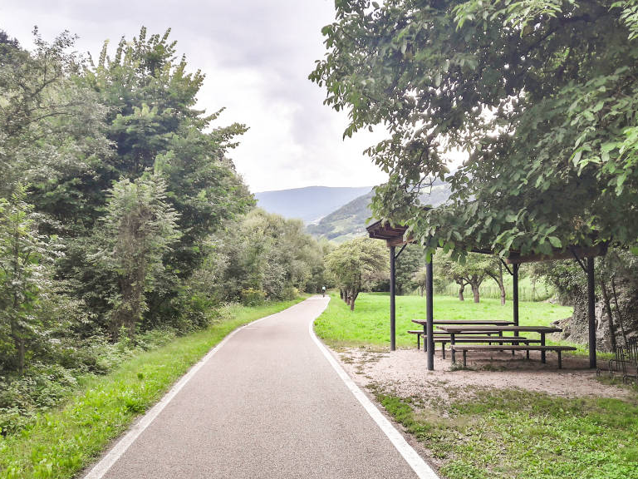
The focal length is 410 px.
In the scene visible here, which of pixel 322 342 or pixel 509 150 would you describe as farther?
pixel 322 342

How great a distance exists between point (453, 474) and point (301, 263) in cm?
4285

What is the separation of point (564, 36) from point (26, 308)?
9.53 metres

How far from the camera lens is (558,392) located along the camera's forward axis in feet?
22.3

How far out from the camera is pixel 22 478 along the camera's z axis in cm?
391

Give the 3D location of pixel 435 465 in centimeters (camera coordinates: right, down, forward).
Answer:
(113, 218, 390)

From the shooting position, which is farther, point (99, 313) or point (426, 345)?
point (99, 313)

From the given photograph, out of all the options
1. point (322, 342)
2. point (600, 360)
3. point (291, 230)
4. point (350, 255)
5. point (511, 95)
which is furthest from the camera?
point (291, 230)

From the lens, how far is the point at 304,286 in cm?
5673

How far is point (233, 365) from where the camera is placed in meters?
9.50

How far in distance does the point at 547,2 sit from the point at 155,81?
48.7 ft

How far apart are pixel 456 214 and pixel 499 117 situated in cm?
226

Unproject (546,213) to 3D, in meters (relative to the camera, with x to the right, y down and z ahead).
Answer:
(2.87, -0.33, 4.99)

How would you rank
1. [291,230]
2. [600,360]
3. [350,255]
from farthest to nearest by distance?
[291,230]
[350,255]
[600,360]

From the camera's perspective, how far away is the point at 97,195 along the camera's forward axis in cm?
1456

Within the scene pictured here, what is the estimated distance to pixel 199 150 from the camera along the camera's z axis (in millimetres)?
15554

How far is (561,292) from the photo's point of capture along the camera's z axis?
50.7 ft

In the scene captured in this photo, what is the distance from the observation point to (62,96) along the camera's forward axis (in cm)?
1506

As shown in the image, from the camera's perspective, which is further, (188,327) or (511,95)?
(188,327)

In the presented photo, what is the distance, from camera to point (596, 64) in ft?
17.6

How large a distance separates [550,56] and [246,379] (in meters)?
7.82

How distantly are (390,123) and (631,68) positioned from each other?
3332 millimetres

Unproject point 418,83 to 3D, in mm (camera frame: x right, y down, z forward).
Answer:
(1396, -2176, 5666)
